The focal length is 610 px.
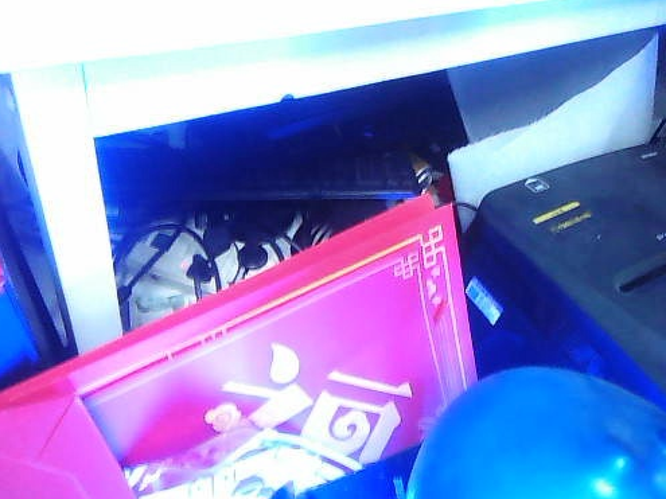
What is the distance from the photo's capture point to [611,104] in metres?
0.714

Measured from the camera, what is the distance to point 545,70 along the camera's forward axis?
0.669 metres

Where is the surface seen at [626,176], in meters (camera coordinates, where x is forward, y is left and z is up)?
(0.687, -0.333, 0.083)

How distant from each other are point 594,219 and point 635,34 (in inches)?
9.36

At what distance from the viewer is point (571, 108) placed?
683 mm

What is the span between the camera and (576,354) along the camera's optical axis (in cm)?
55.7

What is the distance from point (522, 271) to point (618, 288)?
0.285ft

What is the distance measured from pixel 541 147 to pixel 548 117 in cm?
3.4

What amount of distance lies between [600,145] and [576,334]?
29.9 cm

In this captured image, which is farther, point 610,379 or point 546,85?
point 546,85

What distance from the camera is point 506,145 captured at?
26.28 inches

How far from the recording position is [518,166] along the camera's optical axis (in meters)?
0.691

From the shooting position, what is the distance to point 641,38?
0.698m

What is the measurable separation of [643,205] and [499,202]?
0.537 ft

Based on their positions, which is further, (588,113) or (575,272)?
(588,113)

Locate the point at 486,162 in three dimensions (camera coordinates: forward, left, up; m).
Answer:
(0.669, -0.169, 0.097)

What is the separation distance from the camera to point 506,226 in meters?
0.610

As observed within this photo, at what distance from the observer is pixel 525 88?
0.657 m

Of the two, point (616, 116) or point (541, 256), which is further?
point (616, 116)

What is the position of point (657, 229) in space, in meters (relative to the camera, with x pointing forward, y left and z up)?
(0.624, -0.336, 0.021)

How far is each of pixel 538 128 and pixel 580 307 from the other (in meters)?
0.236
